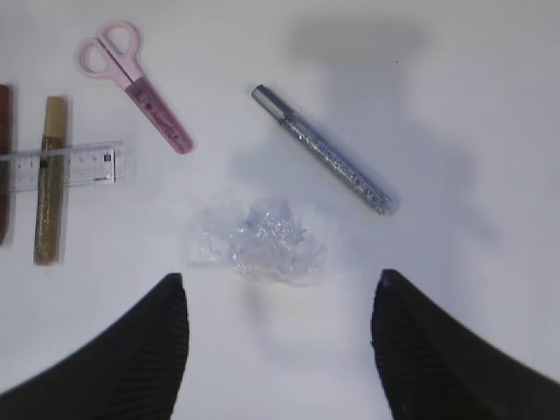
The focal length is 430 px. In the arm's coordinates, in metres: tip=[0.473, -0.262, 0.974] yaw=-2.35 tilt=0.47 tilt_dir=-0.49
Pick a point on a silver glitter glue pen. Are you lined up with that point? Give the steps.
Silver glitter glue pen: at (324, 149)
Going straight down, the gripper lands at: (310, 234)
Error right in the image ≈ 0.011 m
Error up in the image ≈ 0.060 m
Image right, in the arm's axes = (cos(yaw), sin(yaw)) = (cos(-2.35), sin(-2.35)) = (-0.703, -0.711)
Image up, in the arm's axes = (-sin(yaw), cos(yaw)) = (0.711, -0.703)
Move = error right × image right + error up × image up = 0.011 × (-0.703, -0.711) + 0.060 × (0.711, -0.703) = (0.035, -0.050) m
Goal = tip + move = (0.473, -0.262) + (0.035, -0.050) = (0.508, -0.312) m
Length of the move = √(0.035² + (-0.050)²) = 0.061 m
Lined up (within 0.02 m)? 0.061 ≥ 0.02, so no
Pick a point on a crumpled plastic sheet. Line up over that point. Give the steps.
Crumpled plastic sheet: at (263, 241)
Going straight down, the gripper lands at: (310, 234)
Error right in the image ≈ -0.033 m
Error up in the image ≈ -0.005 m
Image right, in the arm's axes = (cos(yaw), sin(yaw)) = (cos(-2.35), sin(-2.35)) = (-0.703, -0.711)
Image up, in the arm's axes = (-sin(yaw), cos(yaw)) = (0.711, -0.703)
Move = error right × image right + error up × image up = -0.033 × (-0.703, -0.711) + (-0.005) × (0.711, -0.703) = (0.020, 0.027) m
Goal = tip + move = (0.473, -0.262) + (0.020, 0.027) = (0.493, -0.235) m
Length of the move = √(0.020² + 0.027²) = 0.034 m
Lined up already (within 0.02 m)? 0.034 ≥ 0.02, so no
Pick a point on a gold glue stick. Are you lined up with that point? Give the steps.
Gold glue stick: at (49, 179)
Going straight down, the gripper lands at: (310, 234)
Error right in the image ≈ -0.193 m
Error up in the image ≈ 0.042 m
Image right, in the arm's axes = (cos(yaw), sin(yaw)) = (cos(-2.35), sin(-2.35)) = (-0.703, -0.711)
Image up, in the arm's axes = (-sin(yaw), cos(yaw)) = (0.711, -0.703)
Move = error right × image right + error up × image up = -0.193 × (-0.703, -0.711) + 0.042 × (0.711, -0.703) = (0.166, 0.108) m
Goal = tip + move = (0.473, -0.262) + (0.166, 0.108) = (0.639, -0.154) m
Length of the move = √(0.166² + 0.108²) = 0.198 m
Lined up (within 0.02 m)? 0.198 ≥ 0.02, so no
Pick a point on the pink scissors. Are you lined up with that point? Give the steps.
Pink scissors: at (136, 83)
Going straight down, the gripper lands at: (310, 234)
Error right in the image ≈ -0.132 m
Error up in the image ≈ 0.115 m
Image right, in the arm's axes = (cos(yaw), sin(yaw)) = (cos(-2.35), sin(-2.35)) = (-0.703, -0.711)
Image up, in the arm's axes = (-sin(yaw), cos(yaw)) = (0.711, -0.703)
Move = error right × image right + error up × image up = -0.132 × (-0.703, -0.711) + 0.115 × (0.711, -0.703) = (0.175, 0.013) m
Goal = tip + move = (0.473, -0.262) + (0.175, 0.013) = (0.648, -0.249) m
Length of the move = √(0.175² + 0.013²) = 0.175 m
Lined up (within 0.02 m)? 0.175 ≥ 0.02, so no
